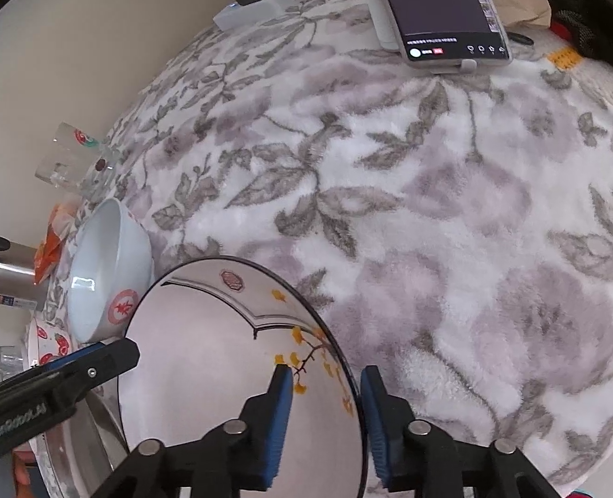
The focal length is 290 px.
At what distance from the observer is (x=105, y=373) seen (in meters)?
0.122

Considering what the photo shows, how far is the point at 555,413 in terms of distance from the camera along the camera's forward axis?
7.6 centimetres

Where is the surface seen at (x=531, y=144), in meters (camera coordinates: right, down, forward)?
(0.121, -0.065, 0.117)

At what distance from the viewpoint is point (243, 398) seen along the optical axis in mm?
145

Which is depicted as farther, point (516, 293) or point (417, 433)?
point (516, 293)

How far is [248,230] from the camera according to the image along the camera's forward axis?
6.91 inches

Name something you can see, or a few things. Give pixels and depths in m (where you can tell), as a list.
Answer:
- tabletop (458, 210): 0.125 m
- yellow-blossom branch (298, 370)

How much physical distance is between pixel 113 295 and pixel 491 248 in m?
0.210

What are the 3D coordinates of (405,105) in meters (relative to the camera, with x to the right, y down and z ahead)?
(0.058, -0.091, 0.156)

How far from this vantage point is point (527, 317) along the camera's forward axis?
9.8 cm

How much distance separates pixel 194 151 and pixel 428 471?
0.264 meters

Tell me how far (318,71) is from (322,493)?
0.276 metres

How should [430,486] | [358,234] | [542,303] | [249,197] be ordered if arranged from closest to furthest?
[430,486]
[542,303]
[358,234]
[249,197]

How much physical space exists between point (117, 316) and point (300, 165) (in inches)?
6.04

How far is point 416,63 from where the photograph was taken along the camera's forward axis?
15.0 cm

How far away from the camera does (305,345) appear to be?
5.11 inches

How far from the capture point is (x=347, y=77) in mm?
183

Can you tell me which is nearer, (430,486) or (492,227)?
(430,486)
